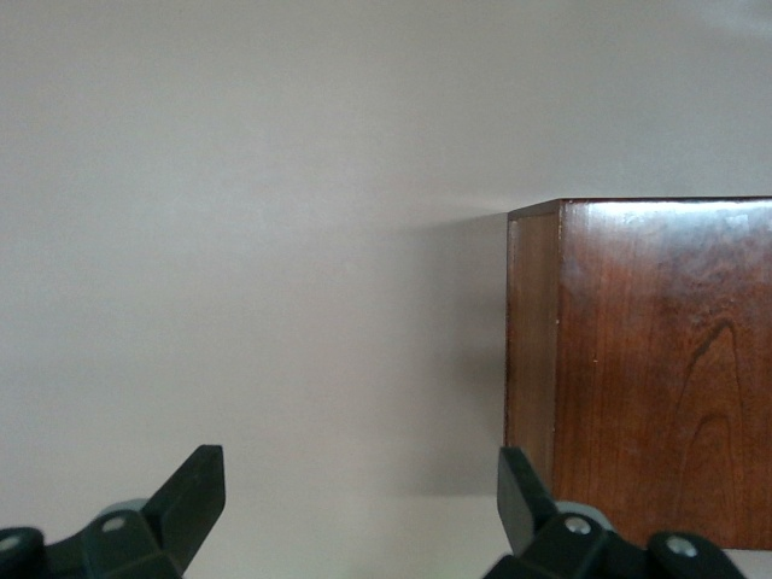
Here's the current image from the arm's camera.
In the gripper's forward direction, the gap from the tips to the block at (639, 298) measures 27.1 centimeters.
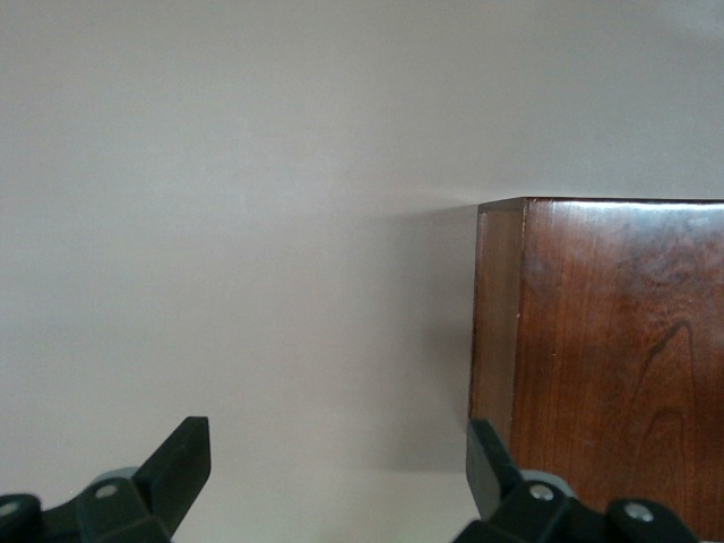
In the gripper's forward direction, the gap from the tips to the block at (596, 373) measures 25.7 centimeters.
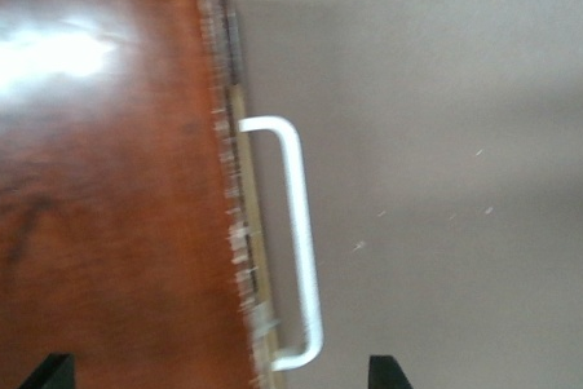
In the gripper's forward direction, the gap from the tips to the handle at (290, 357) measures 16.7 centimeters.
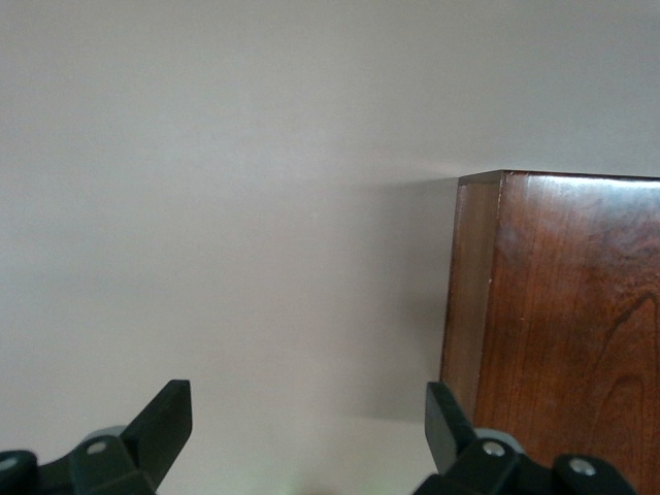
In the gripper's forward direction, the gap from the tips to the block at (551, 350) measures 24.7 centimeters.
